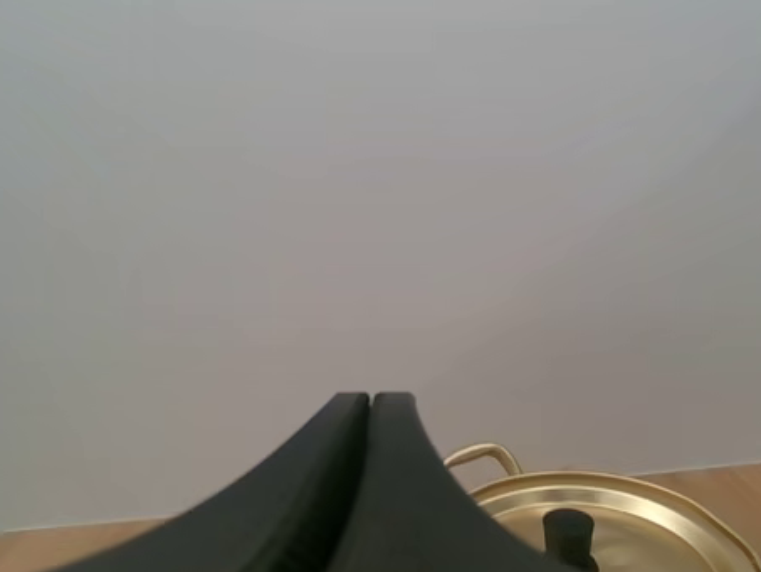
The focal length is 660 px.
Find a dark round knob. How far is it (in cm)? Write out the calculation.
Pixel: (570, 529)
Endpoints: (546, 544), (591, 541)
Span in the image = sqrt((591 - 546)^2 + (544 - 541)^2) = 45 px
True span ≈ 2.0 cm
Distance = focal length * true span / span in the image = 660 * 2.0 / 45 = 29.3 cm
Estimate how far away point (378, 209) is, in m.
0.458
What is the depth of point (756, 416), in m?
0.506
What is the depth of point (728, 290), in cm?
48.3
